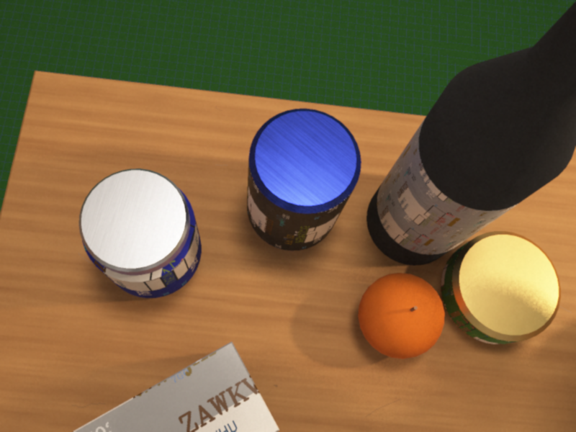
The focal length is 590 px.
**Question:** I'm wondering how far the spot at pixel 79,209 is from the can at 500,288. Roughly is fine. Spell it out.
**Answer:** three hundred thirty-four millimetres

**Question:** How far off is the jar at 141,232 from the spot at pixel 274,186? Roughly is fine. Spell it out.
**Answer:** ninety millimetres

**Question:** is the camera less than 300 millimetres away from the can at 500,288
**Answer:** no

**Question:** What's the range from the camera to the jar at 141,232? Roughly is fine. Spell it out.
**Answer:** three hundred seventy-eight millimetres

**Question:** Is it more than 200 millimetres from the camera to the spot at pixel 500,306?
**Answer:** yes

**Question:** What distance is the spot at pixel 295,186 from the camera at? Roughly is fine. Spell it out.
**Answer:** three hundred seventy-eight millimetres

